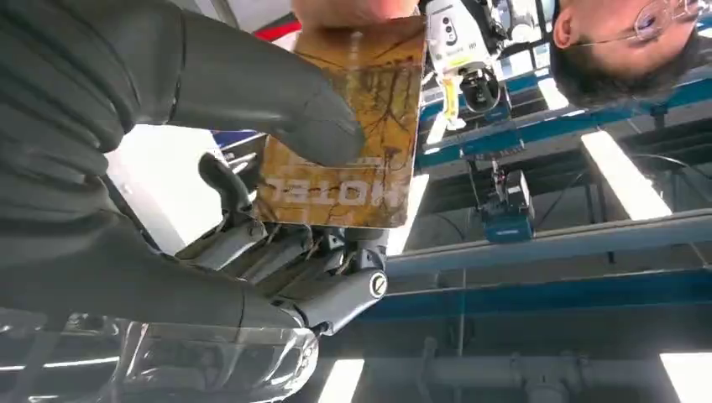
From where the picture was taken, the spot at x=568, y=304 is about 6.7 ft away.
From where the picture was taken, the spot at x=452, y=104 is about 6.7 ft away.
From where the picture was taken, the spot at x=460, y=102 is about 7.1 ft away.
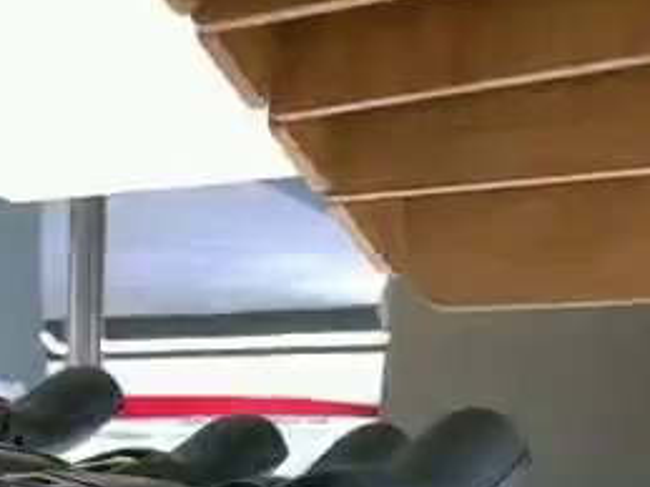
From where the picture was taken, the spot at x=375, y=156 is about 0.7 ft away.
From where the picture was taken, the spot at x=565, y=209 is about 0.7 ft away.
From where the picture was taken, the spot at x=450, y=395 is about 1.2 ft away.
